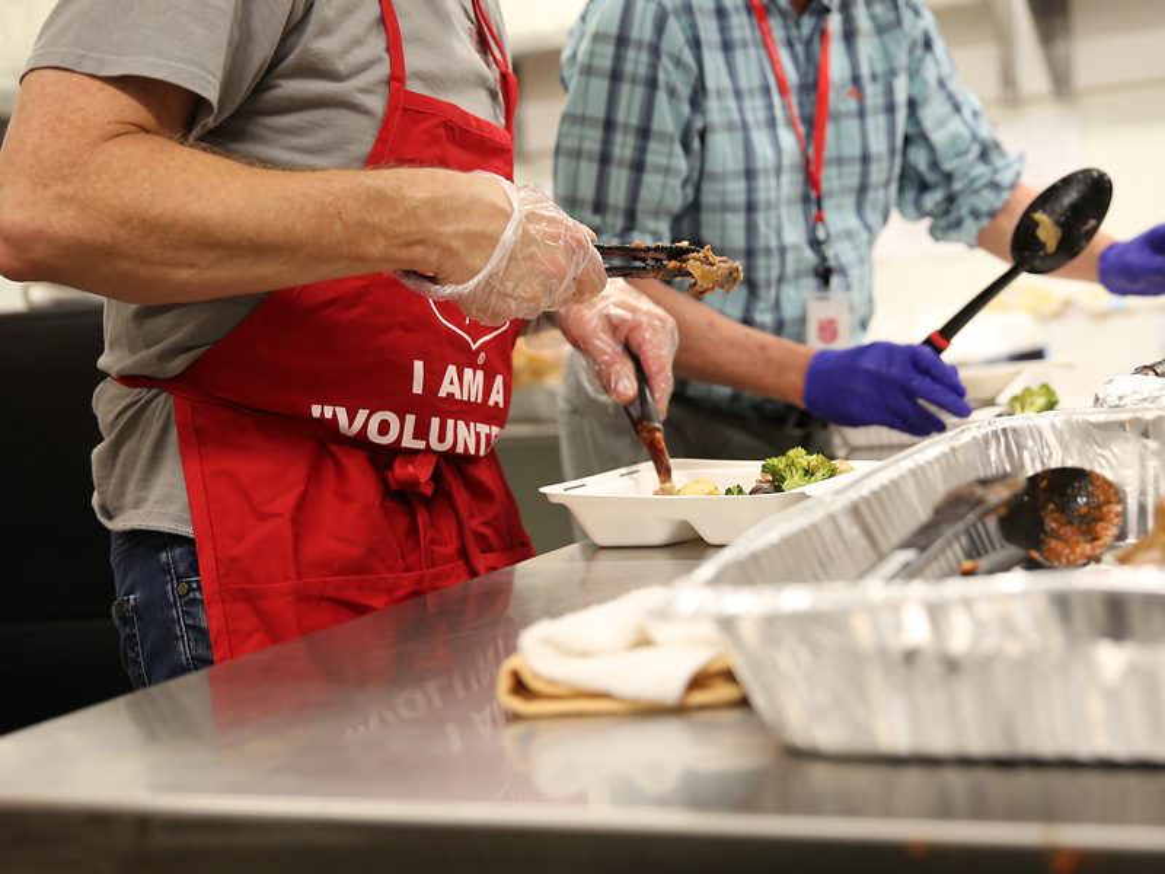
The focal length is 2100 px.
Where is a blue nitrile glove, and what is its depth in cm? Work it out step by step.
Pixel: (883, 388)
Opposite edges: (806, 382), (966, 394)
Size in the image = √((966 - 806)² + (394 - 382)²) = 160 px
True size ≈ 16.2 cm
Distance = focal length × true size / size in the image = 2100 × 16.2 / 160 = 212.6 cm
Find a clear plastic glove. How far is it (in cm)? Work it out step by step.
Pixel: (529, 264)
Opposite edges: (434, 299), (589, 230)
Size in the image = √((589 - 434)² + (299 - 230)²) = 170 px
True size ≈ 12.5 cm
Distance = focal length × true size / size in the image = 2100 × 12.5 / 170 = 154.4 cm
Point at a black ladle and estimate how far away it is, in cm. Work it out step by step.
Pixel: (1014, 523)
Opposite edges: (865, 576), (1122, 500)
Size in the image = √((1122 - 865)² + (576 - 500)²) = 268 px
True size ≈ 16.3 cm
Distance = focal length × true size / size in the image = 2100 × 16.3 / 268 = 127.7 cm
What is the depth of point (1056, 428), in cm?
140.7
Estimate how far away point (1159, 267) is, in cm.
238.4
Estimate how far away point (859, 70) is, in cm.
239.8
